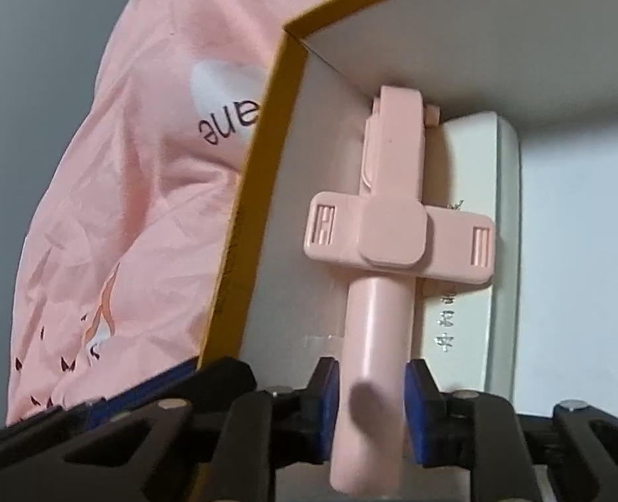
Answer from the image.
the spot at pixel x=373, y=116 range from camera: 21.6 centimeters
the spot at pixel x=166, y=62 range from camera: 30.6 centimeters
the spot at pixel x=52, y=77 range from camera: 122.2 centimeters
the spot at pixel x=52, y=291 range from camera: 49.1 centimeters
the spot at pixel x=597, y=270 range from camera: 18.3 centimeters
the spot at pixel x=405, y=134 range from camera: 19.8 centimeters
